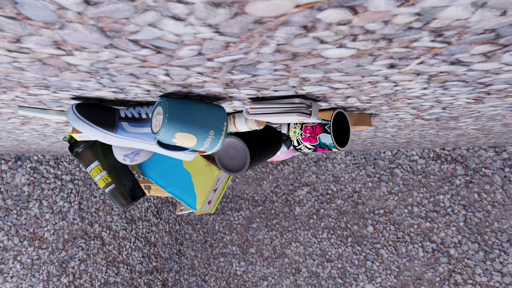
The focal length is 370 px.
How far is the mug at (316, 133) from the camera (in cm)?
76.2
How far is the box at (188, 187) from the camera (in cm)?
86.4
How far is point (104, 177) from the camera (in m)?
0.818
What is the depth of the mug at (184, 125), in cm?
60.0
